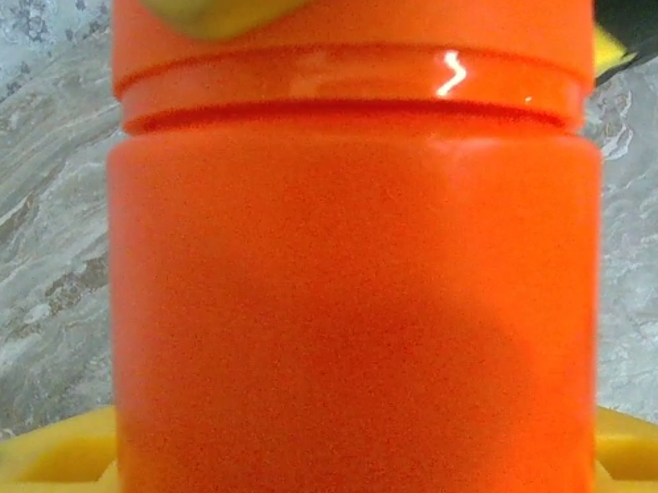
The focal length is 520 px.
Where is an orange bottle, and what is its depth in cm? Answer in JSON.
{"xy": [353, 187], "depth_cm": 4.5}
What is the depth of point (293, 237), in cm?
4.6
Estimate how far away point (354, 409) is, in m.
0.05
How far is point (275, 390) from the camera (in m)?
0.05
